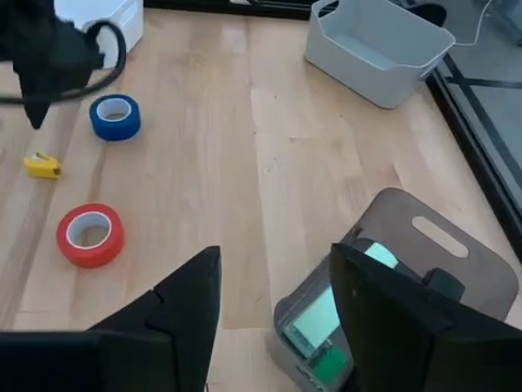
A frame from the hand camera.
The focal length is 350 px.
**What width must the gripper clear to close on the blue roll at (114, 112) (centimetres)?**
5.9 centimetres.

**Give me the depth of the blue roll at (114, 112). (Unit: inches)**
17.8 inches.

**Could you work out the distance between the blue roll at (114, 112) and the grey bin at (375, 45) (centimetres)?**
45.3 centimetres.

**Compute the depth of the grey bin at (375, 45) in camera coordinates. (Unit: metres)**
0.608 metres.

